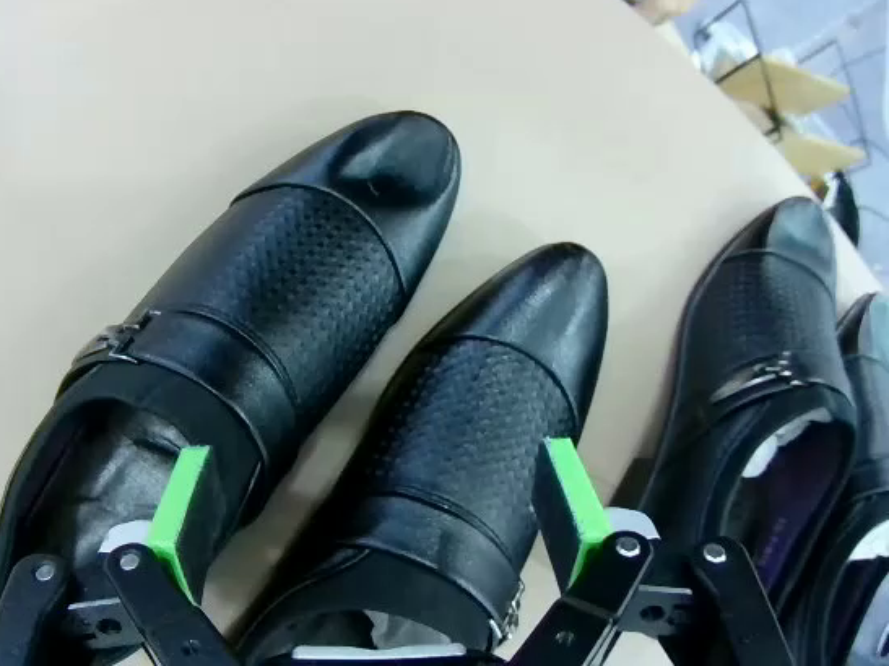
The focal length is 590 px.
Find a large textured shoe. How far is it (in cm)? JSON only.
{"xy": [273, 309], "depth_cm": 19.6}
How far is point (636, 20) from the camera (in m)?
0.319
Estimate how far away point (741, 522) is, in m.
0.231
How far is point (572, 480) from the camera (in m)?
0.112
